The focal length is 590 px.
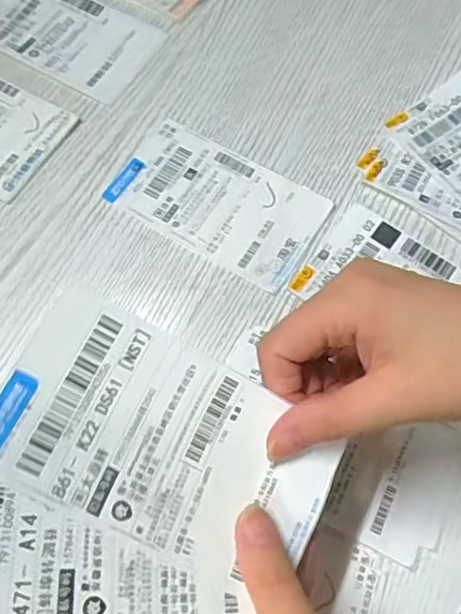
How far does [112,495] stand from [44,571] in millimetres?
33

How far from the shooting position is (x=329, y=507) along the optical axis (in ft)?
0.99

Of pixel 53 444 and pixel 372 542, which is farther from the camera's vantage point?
pixel 372 542

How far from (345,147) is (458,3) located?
165 mm

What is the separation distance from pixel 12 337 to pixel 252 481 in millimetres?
177

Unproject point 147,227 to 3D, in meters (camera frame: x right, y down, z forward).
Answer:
(-0.052, -0.049, 0.367)

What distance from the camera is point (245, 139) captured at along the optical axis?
1.292 ft

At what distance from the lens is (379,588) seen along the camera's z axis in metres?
0.29

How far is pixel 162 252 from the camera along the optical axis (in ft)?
1.18

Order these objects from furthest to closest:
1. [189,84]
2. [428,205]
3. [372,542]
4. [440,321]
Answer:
[189,84], [428,205], [372,542], [440,321]

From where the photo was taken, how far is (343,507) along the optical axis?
0.30 metres

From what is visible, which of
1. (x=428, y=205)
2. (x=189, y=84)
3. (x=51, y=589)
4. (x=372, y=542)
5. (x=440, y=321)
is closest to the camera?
(x=51, y=589)

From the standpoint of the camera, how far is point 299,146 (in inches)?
15.38

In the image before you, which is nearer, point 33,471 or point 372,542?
point 33,471

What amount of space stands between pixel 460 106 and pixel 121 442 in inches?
12.71

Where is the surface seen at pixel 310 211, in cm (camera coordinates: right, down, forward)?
(5.0, -6.0, 36.9)

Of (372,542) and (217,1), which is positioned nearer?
(372,542)

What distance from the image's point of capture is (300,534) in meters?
0.23

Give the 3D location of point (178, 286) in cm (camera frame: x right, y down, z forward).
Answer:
(-3.1, -1.2, 35.0)

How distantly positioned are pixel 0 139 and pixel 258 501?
0.29 meters

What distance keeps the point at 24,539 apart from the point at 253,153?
10.88 inches

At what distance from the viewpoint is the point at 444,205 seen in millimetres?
370

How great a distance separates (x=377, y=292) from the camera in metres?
0.22
